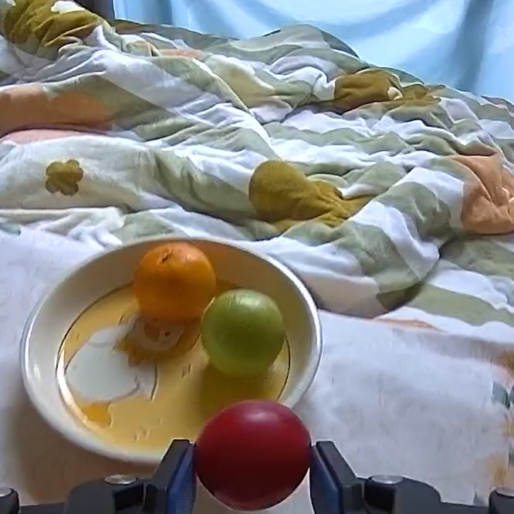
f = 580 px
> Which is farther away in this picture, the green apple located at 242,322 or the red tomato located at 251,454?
the green apple
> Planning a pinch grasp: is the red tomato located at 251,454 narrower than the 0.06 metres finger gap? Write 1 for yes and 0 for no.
1
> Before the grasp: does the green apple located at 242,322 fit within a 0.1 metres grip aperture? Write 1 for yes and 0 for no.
1
